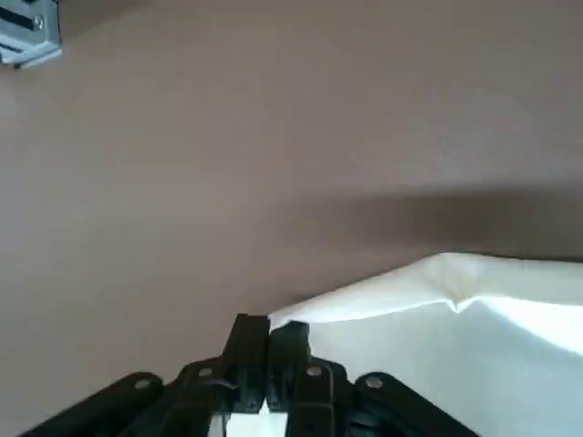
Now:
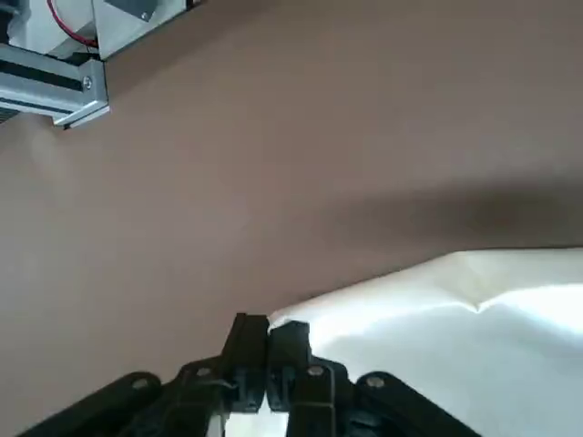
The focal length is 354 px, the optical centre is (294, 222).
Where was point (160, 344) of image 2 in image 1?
[101, 284]
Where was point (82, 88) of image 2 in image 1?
[33, 27]
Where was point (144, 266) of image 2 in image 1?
[89, 209]
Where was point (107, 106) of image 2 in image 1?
[60, 49]
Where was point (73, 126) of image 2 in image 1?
[23, 67]
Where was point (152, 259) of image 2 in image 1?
[97, 202]
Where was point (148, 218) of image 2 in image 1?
[96, 162]
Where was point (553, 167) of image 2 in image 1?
[440, 128]
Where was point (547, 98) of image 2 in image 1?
[440, 68]
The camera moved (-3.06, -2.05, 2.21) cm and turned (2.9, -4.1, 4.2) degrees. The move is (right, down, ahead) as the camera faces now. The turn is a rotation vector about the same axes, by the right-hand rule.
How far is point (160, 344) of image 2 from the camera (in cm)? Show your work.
Match in image 1: (101, 284)
Lens distortion: small
With the camera's turn undone = (101, 284) rotated by (-2.9, 4.1, -4.2) degrees = (136, 313)
Parallax in y = 313 - 344 = -31 px
Pixels from centre = 313 - 222 = 91 px
Depth = (focal length · move down - pixels from centre · move ahead) / parallax = (354 · (-2.05) - 91 · 2.21) / (-31) = (-725.7 - 201.11) / (-31) = -926.81 / (-31) = 29.9 cm
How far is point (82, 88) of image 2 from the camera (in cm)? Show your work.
Match in image 1: (33, 27)
Lens distortion: small
With the camera's turn undone = (33, 27) rotated by (-2.9, 4.1, -4.2) degrees = (64, 76)
Parallax in x = 64 - 82 = -18 px
Pixels from centre = 64 - 294 = -230 px
Depth = (focal length · move right - pixels from centre · move ahead) / parallax = (354 · (-3.06) - (-230) · 2.21) / (-18) = (-1083.24 - (-508.3)) / (-18) = -574.94 / (-18) = 31.9 cm
